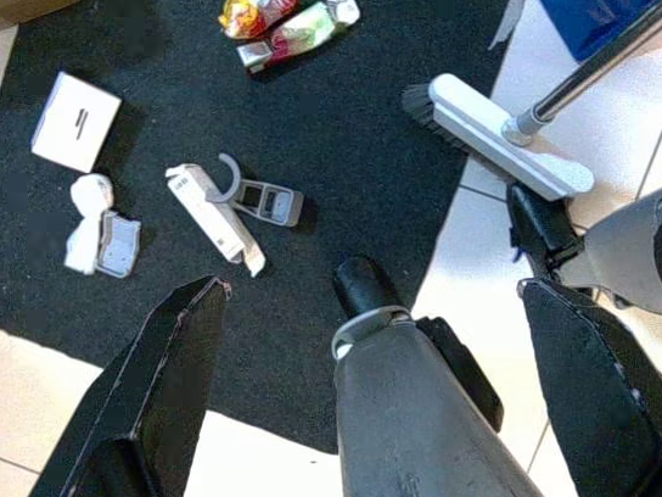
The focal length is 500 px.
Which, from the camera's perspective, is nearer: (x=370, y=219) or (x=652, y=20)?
(x=652, y=20)

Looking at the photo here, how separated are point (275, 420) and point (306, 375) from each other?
0.08 meters

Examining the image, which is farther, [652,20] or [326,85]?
[326,85]

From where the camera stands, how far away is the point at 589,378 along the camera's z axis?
0.08 m

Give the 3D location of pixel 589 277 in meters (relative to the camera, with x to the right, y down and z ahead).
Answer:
(0.263, 0.029, 0.496)

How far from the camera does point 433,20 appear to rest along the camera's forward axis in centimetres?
61.2

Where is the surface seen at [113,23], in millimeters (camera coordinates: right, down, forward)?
(-281, -291, 631)

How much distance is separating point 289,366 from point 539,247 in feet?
1.17

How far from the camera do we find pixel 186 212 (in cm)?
65.1

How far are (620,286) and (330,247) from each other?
1.130 ft

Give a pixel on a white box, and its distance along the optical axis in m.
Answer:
(77, 122), 0.591 m

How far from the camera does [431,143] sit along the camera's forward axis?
632 mm

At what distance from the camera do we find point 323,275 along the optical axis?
65.8cm

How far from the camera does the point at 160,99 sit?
63.6cm

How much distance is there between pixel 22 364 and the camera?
2.274 feet

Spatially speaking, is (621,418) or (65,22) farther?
(65,22)

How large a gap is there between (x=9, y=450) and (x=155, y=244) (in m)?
0.37

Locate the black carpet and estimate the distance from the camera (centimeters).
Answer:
(351, 172), 63.9 centimeters

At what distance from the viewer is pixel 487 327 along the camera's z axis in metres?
0.66
